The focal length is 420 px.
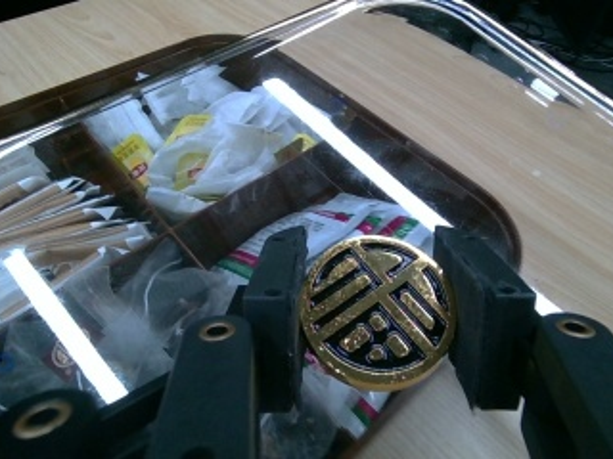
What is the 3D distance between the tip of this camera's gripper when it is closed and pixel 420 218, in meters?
0.117

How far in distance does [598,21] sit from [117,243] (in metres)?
1.703

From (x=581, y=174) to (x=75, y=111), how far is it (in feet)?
1.141

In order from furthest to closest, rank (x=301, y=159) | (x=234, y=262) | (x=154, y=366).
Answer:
(x=301, y=159), (x=234, y=262), (x=154, y=366)

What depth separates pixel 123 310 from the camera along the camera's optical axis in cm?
17.1

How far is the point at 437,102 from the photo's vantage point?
0.349 metres

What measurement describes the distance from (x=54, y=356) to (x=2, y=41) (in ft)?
1.206

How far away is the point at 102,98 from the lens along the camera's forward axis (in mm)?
264

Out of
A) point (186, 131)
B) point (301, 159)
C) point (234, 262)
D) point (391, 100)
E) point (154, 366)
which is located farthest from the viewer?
point (391, 100)

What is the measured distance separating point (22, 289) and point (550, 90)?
0.413 meters

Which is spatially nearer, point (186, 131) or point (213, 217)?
point (213, 217)

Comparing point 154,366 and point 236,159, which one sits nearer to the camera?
point 154,366

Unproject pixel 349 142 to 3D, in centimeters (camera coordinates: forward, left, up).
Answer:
(25.1, -2.6, 5.3)

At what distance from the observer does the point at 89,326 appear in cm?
16.8

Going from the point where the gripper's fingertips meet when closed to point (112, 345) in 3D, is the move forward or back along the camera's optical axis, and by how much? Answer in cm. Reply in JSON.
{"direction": "forward", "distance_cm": 5.0}

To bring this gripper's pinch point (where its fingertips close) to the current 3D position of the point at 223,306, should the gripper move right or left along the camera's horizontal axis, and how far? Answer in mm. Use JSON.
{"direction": "left", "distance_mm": 50}

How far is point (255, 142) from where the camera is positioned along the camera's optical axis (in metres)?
0.240

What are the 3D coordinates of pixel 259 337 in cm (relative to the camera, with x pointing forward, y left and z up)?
(7.1, 0.8, -1.8)

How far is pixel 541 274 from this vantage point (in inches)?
9.68

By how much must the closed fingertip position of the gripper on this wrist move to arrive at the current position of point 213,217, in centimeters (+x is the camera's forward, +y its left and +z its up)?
(10.2, 6.3, 1.3)

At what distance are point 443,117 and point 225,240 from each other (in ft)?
0.710

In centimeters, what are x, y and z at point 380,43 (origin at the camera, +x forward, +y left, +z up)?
(40.4, -7.3, 18.4)

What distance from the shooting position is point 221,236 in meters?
0.219

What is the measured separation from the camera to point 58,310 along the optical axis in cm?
17.4

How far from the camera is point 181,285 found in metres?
0.178

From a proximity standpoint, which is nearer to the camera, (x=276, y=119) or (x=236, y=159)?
(x=236, y=159)

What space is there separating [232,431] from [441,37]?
1.483 feet
